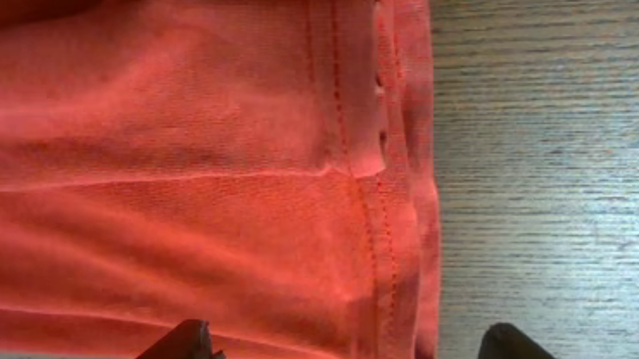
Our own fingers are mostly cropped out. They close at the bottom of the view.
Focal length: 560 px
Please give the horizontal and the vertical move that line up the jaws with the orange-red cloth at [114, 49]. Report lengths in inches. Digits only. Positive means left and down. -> [+2.1, -1.5]
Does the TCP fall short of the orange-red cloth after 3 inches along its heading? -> no
